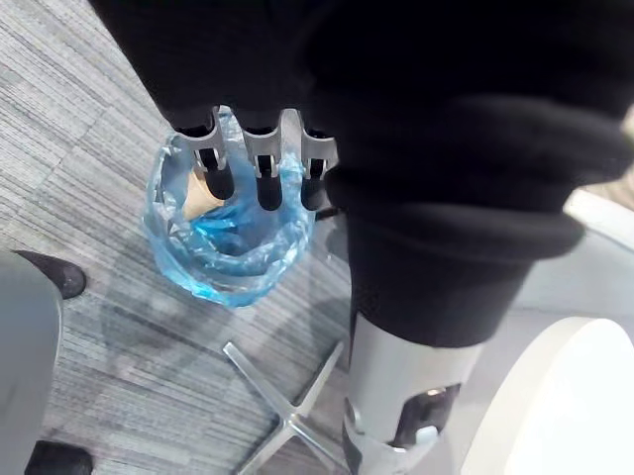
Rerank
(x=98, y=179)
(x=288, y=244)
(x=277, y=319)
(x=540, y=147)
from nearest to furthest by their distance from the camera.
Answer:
(x=540, y=147), (x=288, y=244), (x=98, y=179), (x=277, y=319)

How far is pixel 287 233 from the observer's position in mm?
418

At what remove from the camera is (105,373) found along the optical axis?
1.672 feet

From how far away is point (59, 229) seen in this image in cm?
47.3

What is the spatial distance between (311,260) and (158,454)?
1.594 feet

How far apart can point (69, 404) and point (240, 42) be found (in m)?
0.649

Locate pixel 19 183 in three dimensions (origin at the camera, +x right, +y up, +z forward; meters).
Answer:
(-0.456, 0.094, 0.444)

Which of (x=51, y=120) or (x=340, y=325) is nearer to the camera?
(x=51, y=120)

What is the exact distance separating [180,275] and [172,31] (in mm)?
296

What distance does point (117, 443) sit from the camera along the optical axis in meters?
0.518

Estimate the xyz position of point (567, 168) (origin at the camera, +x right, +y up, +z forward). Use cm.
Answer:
(4.3, 1.4, 5.4)

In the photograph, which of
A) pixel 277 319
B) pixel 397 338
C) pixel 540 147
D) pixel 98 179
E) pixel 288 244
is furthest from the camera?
pixel 277 319

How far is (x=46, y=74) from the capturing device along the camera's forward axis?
0.461 m

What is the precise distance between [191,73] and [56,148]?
1.866ft

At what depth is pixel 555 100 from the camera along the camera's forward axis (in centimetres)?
4.7

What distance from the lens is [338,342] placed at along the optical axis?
2.622 feet

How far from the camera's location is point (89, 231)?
494 mm

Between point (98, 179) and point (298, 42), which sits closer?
point (298, 42)

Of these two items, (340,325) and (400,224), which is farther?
(340,325)

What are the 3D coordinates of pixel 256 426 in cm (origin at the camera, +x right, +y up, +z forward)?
(-15.2, -39.8, 66.4)

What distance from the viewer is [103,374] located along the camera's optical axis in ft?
1.666

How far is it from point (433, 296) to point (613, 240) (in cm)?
47.9

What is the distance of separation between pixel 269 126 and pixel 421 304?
0.083 metres
